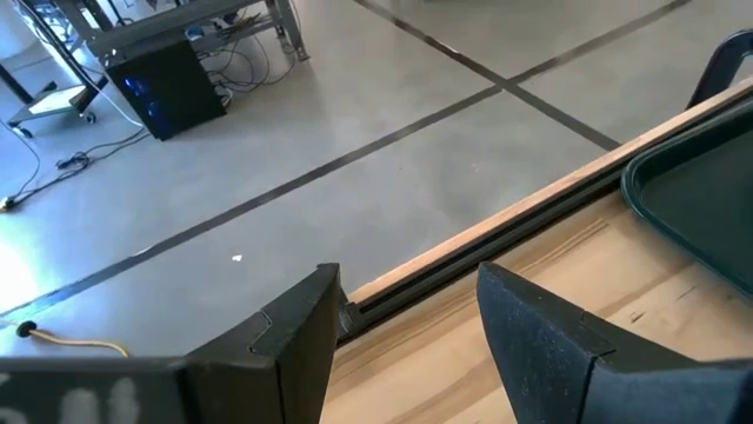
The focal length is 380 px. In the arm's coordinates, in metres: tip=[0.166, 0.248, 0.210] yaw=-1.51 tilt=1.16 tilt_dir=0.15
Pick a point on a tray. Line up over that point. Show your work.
Tray: at (706, 177)
Where the gripper would land: below the image
Gap right in the image ≈ 0.282 m
Gap up in the image ≈ 0.231 m
Image right, in the arm's axes = (cos(yaw), sin(yaw)) = (cos(-1.51), sin(-1.51)) = (0.061, -0.998)
Image up, in the arm's axes = (-sin(yaw), cos(yaw)) = (0.998, 0.061)
Move = gap right · image right + gap up · image up = 0.282 · (0.061, -0.998) + 0.231 · (0.998, 0.061) = (0.248, -0.267) m
New position = tip + move = (0.166, 0.248) + (0.248, -0.267) = (0.414, -0.019) m
Length of the move = √(0.248² + (-0.267)²) = 0.364 m
Already lined up (within 0.02 m)? 0.364 ≥ 0.02, so no
